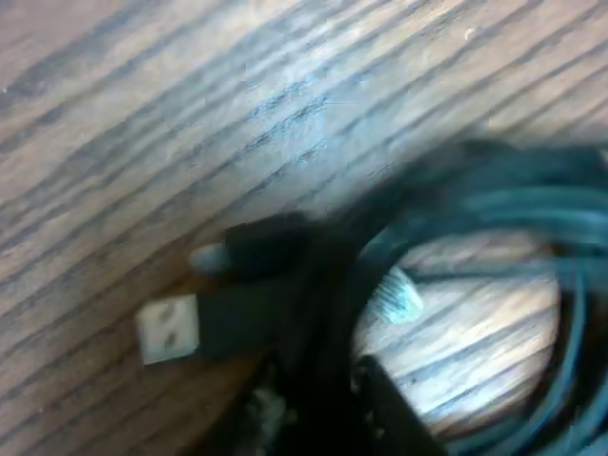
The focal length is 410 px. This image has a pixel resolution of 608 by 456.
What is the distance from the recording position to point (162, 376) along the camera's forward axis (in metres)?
0.10

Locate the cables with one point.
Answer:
(517, 208)

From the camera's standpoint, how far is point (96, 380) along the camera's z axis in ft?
0.32

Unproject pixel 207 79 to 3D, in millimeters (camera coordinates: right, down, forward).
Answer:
(-23, -35, 99)

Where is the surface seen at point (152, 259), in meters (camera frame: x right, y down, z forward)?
(-0.035, 0.007, 0.099)

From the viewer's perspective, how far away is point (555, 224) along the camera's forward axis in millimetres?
100

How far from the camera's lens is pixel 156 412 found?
9.9cm

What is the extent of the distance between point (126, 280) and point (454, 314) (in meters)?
0.08

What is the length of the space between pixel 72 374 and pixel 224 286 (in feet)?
0.13

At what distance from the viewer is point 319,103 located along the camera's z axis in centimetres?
10.1

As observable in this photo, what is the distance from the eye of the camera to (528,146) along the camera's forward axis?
104 mm

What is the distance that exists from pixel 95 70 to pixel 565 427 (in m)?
0.15

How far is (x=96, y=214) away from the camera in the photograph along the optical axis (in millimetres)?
98

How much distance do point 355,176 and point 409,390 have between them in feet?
0.18

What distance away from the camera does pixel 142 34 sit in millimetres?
98

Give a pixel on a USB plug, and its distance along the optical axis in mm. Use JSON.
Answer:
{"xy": [169, 332], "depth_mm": 96}
